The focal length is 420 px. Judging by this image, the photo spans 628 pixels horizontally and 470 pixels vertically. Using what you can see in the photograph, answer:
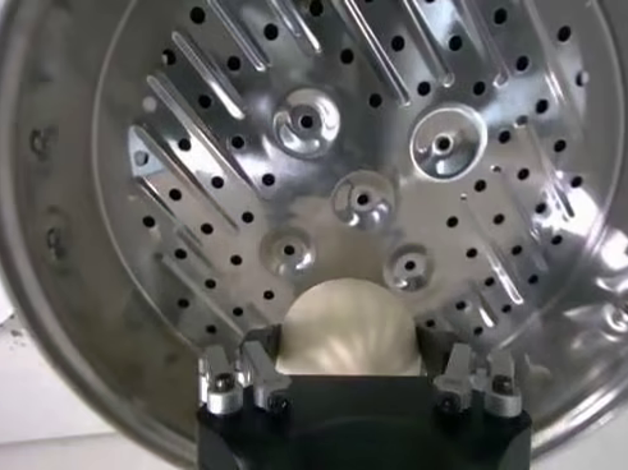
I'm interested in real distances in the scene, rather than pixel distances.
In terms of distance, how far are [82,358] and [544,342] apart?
0.24 m

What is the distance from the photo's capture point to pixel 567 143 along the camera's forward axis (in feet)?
0.71

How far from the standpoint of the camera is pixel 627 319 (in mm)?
204

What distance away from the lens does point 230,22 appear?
0.627 ft

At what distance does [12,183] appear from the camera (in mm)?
155

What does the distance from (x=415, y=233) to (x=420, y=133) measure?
5.6 centimetres

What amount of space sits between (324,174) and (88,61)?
0.12 meters

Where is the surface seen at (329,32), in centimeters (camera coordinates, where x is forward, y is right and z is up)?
(19.3, 0.7, 9.4)

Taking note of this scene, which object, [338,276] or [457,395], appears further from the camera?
[338,276]

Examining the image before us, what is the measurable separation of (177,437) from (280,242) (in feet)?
0.36

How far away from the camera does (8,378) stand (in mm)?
470

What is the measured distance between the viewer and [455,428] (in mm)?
135

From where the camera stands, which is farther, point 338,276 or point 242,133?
point 338,276

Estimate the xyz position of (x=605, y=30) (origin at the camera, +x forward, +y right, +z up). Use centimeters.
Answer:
(18.8, 13.6, 9.5)

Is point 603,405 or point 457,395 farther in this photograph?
point 603,405

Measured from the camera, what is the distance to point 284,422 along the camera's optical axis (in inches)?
5.31

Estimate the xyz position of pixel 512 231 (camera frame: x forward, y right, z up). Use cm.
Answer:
(23.6, 11.4, 0.2)

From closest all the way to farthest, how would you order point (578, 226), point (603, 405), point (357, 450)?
point (357, 450)
point (603, 405)
point (578, 226)

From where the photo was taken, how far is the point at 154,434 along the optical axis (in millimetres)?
197

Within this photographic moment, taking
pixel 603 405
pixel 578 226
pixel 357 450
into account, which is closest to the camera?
pixel 357 450

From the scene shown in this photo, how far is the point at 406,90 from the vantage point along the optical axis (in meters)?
0.20

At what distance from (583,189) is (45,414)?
58.3 cm

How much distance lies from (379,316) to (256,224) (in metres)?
0.09
